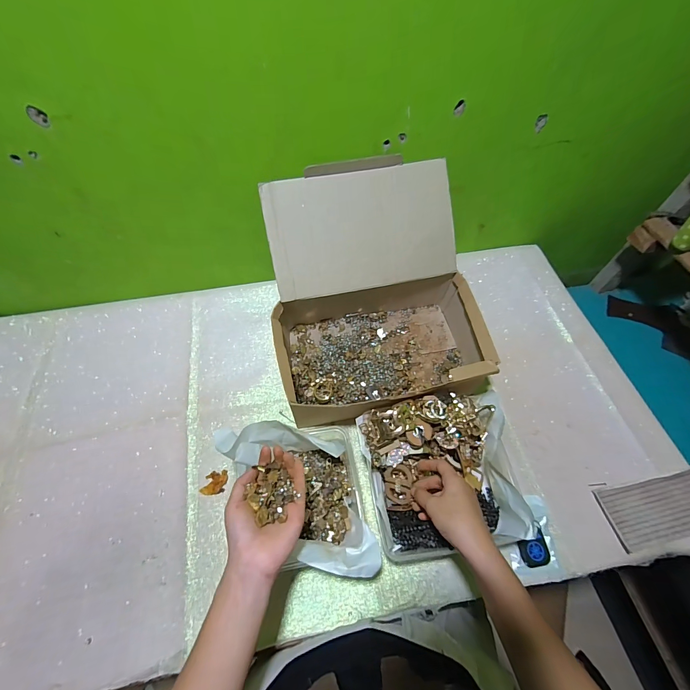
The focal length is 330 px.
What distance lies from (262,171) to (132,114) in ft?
0.587

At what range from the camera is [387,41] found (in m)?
0.427

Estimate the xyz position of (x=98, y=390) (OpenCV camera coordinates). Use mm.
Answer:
(-433, 80, 583)

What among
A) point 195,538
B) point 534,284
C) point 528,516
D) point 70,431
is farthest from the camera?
point 534,284

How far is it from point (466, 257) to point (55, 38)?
707 mm

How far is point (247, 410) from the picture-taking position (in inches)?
22.47

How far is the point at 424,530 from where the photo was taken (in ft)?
1.420

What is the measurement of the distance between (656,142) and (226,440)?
894mm

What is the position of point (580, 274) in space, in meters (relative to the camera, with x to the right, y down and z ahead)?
(0.621, -0.185, 0.876)

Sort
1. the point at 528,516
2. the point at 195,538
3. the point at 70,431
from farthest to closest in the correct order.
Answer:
the point at 70,431, the point at 195,538, the point at 528,516

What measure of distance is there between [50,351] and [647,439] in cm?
103.7

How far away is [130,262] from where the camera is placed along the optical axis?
62.1 cm

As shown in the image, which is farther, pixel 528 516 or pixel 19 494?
pixel 19 494

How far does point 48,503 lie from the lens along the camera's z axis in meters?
0.490

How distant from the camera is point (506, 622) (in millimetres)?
318

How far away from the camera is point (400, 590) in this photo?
44.3 cm

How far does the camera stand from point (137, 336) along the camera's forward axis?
0.636m

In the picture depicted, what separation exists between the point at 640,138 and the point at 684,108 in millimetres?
61

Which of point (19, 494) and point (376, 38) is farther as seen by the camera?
point (19, 494)

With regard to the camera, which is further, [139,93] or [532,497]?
[532,497]

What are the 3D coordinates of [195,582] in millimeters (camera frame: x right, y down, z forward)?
(-202, 322, 451)

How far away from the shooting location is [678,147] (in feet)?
2.012

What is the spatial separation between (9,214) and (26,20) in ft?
0.882
